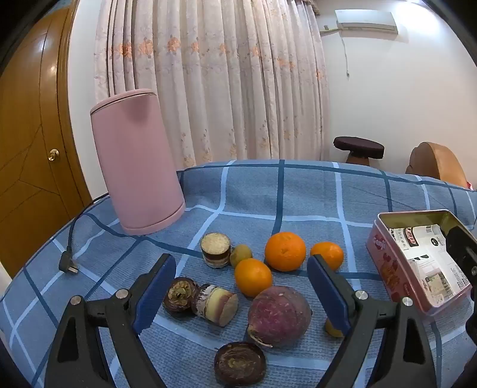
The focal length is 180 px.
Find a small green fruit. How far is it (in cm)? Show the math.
Position in the image: (241, 255)
Endpoints: (229, 260), (250, 248)
Size in pixels = √((250 - 229)² + (260 - 248)²) = 24 px
Physical size ≈ 2.6 cm
Distance = focal length · physical size / size in pixels = 180 · 2.6 / 24 = 19.5 cm
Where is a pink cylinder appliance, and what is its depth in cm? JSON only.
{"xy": [135, 161], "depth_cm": 23.3}
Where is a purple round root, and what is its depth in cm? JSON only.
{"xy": [278, 317], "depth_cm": 10.6}
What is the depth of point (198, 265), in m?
0.212
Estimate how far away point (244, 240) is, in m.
0.247
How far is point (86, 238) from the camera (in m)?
0.252
